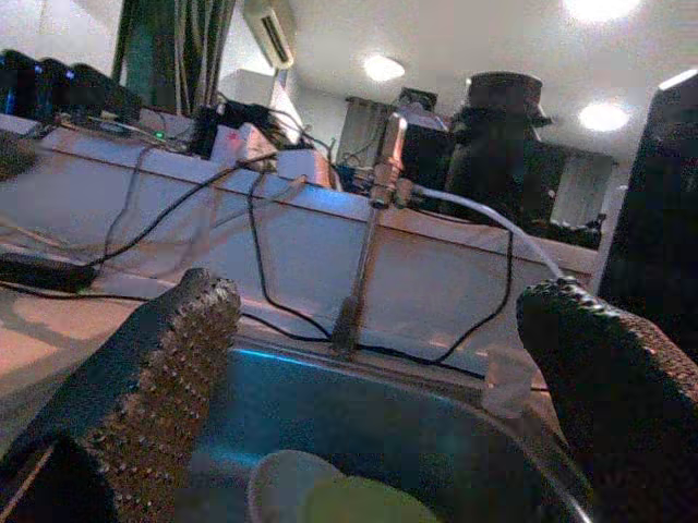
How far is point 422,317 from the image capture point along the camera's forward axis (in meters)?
0.67

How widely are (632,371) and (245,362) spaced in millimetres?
565

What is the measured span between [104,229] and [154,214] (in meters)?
0.08

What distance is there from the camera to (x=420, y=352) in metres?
0.67

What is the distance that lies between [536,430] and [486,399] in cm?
6.5

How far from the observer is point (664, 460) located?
6.2 cm

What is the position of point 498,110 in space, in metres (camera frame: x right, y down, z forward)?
(0.264, -0.250, 0.769)

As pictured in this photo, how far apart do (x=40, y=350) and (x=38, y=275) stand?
224mm

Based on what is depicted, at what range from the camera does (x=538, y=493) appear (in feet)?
1.42

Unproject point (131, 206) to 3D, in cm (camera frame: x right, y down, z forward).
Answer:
(-32.7, -7.2, 67.1)

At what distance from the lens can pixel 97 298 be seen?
0.64m

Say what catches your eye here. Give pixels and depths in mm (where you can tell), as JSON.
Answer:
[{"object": "green plate", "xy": [360, 503], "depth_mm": 509}, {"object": "clear cup", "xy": [505, 381]}]

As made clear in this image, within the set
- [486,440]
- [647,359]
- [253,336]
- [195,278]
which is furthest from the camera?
[253,336]

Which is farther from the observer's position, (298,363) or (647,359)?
(298,363)

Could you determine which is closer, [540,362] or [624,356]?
[624,356]

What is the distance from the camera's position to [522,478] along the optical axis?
1.504 ft

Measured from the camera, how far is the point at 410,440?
22.48 inches

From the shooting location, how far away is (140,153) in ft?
2.15
